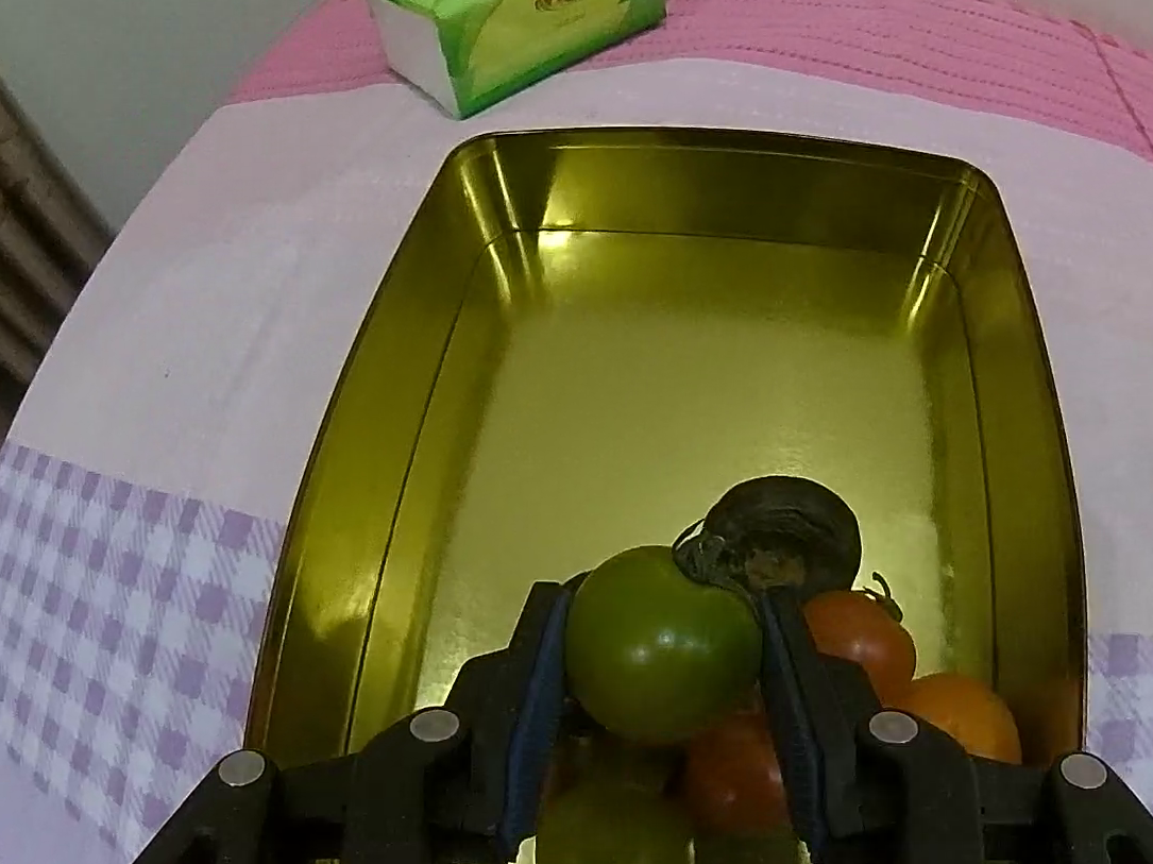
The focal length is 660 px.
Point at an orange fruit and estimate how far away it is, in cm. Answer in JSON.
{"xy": [961, 706], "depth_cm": 12.3}
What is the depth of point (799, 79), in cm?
27.6
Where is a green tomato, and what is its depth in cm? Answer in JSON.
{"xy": [665, 653], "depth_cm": 10.0}
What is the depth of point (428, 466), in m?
0.188
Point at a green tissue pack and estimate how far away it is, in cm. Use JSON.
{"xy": [476, 20], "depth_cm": 23.9}
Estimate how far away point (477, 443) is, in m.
0.192
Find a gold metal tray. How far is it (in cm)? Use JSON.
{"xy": [606, 327], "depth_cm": 21.0}
